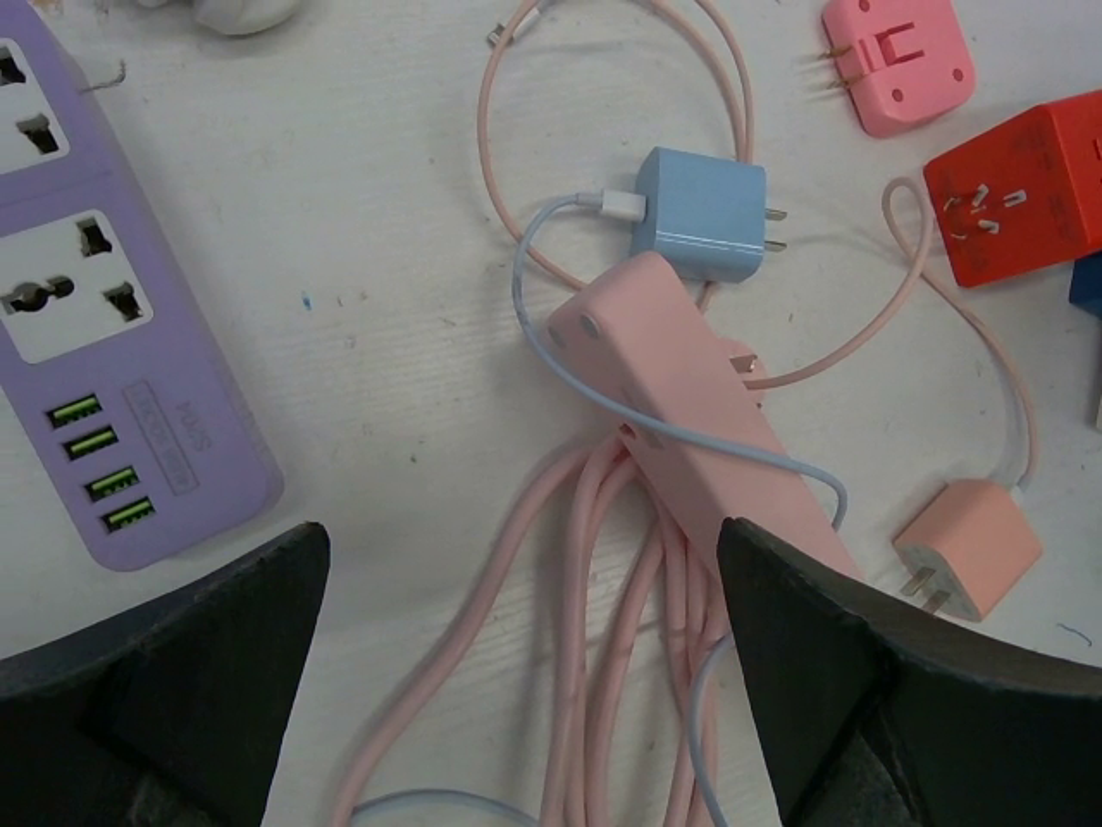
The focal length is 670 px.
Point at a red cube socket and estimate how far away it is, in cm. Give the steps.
Pixel: (1016, 193)
Endpoints: (1009, 121), (1050, 264)
Span in pixels = √((1050 - 1009)² + (264 - 121)²) = 149 px
Actual span ≈ 5.7 cm
Depth = focal length · actual span / span in pixels = 670 · 5.7 / 149 = 25.6 cm
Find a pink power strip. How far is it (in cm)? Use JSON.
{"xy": [632, 336], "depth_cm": 18.0}
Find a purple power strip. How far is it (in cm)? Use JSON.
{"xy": [135, 417], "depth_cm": 18.1}
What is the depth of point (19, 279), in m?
0.175
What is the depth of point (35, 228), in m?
0.177
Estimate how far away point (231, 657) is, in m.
0.102
